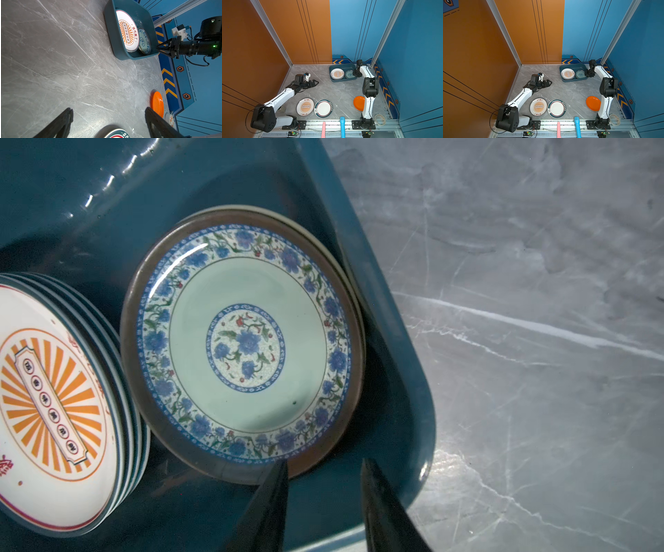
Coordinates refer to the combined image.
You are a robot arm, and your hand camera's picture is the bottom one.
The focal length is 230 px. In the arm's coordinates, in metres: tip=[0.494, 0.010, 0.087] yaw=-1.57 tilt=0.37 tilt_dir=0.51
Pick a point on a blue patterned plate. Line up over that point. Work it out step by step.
Blue patterned plate: at (244, 342)
Spot straight below the gripper: (335, 419)
Gap right in the picture ≈ -0.060 m
Gap up in the picture ≈ 0.040 m
Picture right, in the arm's axes = (cos(yaw), sin(yaw)) = (cos(-1.57), sin(-1.57)) = (0.001, -1.000)
Picture up, in the arm's axes = (-sin(yaw), cos(yaw)) = (1.000, 0.001)
Move = gap right · picture right + gap up · picture up = -0.060 · (0.001, -1.000) + 0.040 · (1.000, 0.001) = (0.040, 0.060) m
Goal = tip + move = (0.494, 0.010) + (0.040, 0.060) = (0.534, 0.070) m
Distance to move = √(0.040² + 0.060²) = 0.072 m
Lined up before the move (within 0.02 m)? 0.072 ≥ 0.02, so no
